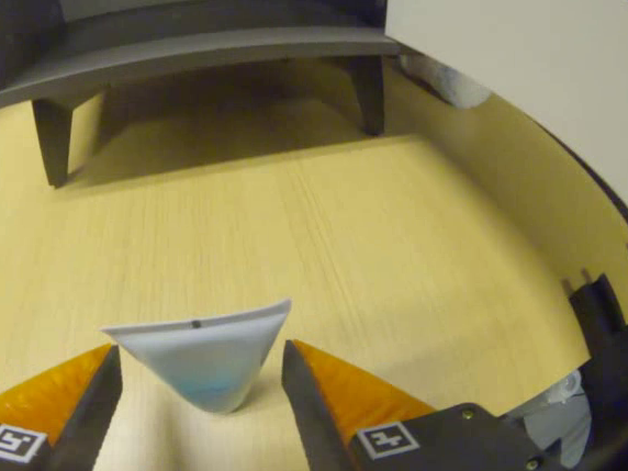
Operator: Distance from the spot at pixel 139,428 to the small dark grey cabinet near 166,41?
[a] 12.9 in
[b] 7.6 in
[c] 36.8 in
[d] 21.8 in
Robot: a
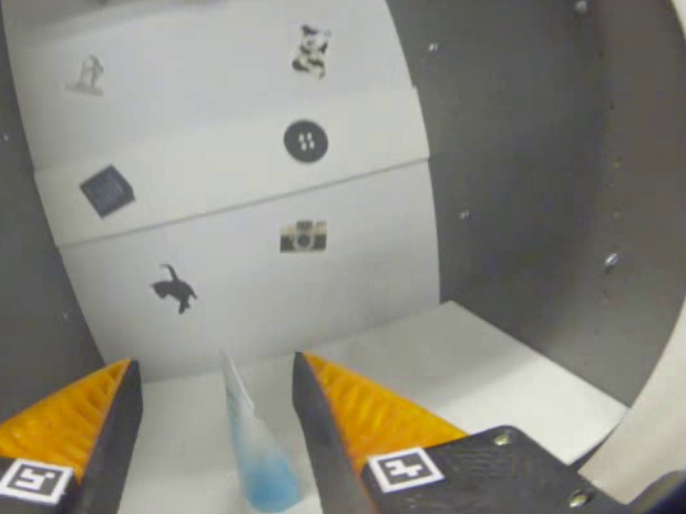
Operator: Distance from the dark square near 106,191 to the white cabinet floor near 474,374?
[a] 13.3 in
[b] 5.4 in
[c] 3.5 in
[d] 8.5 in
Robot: a
